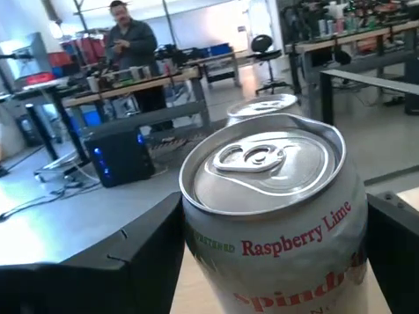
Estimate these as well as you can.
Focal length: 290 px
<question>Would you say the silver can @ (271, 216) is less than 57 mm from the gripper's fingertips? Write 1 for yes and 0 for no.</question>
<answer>1</answer>
